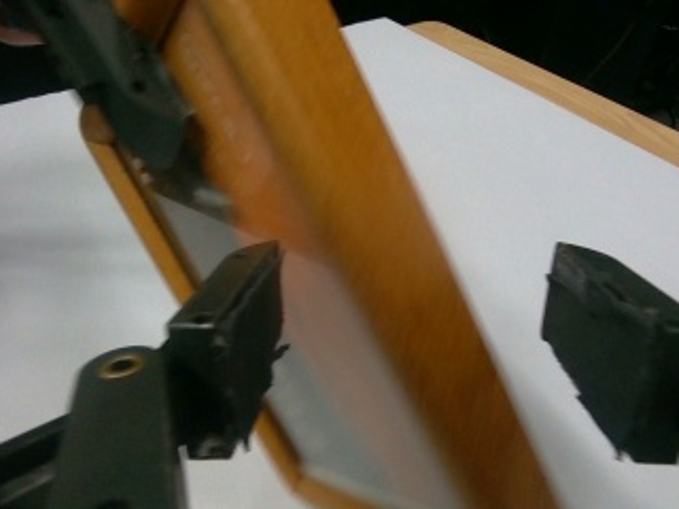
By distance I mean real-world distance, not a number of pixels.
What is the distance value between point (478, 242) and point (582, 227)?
7.5cm

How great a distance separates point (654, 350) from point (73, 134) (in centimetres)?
47.3

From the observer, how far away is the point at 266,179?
12.2 centimetres

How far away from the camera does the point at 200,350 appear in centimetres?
6.7

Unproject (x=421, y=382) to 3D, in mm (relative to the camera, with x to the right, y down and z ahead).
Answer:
(17, 27, 95)

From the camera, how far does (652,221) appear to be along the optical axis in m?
0.30

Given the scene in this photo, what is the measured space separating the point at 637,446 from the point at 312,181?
0.07 metres

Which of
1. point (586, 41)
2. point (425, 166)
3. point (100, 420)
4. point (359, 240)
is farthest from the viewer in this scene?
point (586, 41)

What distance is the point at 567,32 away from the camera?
122.7 centimetres

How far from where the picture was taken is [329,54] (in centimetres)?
9.5

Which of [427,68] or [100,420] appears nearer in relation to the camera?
[100,420]

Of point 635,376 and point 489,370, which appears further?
point 489,370

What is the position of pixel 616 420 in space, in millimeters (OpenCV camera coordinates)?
(44, 26, 69)

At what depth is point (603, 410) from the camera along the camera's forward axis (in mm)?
73

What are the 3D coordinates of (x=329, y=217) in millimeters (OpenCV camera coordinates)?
(-2, -7, 91)

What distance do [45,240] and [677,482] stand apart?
1.275ft

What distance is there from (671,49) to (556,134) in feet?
4.18

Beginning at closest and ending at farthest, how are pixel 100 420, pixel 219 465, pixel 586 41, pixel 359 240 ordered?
pixel 100 420 → pixel 359 240 → pixel 219 465 → pixel 586 41

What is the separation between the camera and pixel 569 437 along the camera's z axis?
20.7 cm

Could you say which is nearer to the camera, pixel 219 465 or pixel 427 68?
pixel 219 465

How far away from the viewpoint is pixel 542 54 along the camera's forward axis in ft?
4.15

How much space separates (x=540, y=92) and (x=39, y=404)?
49.2cm

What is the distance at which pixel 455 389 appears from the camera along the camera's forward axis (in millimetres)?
99
